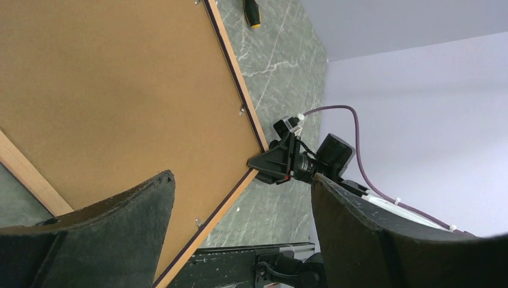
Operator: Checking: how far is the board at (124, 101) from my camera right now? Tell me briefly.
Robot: Close to 0.305 m.
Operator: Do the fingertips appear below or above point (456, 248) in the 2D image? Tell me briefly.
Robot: The fingertips appear above point (456, 248) in the 2D image.
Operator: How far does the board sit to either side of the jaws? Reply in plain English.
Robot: 0.148 m to the left to line up with the board.
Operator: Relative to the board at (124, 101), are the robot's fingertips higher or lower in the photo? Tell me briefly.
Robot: In the photo, the robot's fingertips appear lower than the board at (124, 101).
